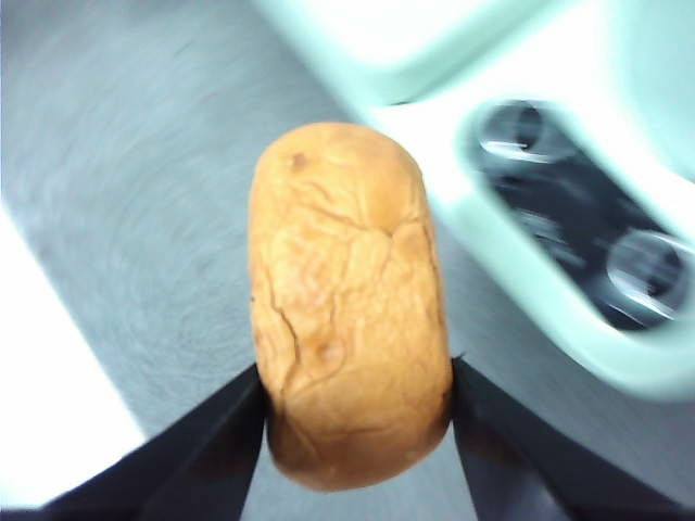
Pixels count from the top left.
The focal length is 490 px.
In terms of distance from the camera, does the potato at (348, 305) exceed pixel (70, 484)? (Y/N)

N

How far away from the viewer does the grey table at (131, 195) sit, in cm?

31.6 centimetres, roughly.

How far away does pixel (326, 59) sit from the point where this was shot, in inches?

The camera is 10.0 inches from pixel (326, 59).

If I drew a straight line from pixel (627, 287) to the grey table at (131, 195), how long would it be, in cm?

It's about 28.4 centimetres.

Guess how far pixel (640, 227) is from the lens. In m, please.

Pixel (640, 227) sits about 0.221 metres away.

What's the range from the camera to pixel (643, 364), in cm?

21.1 centimetres or so.

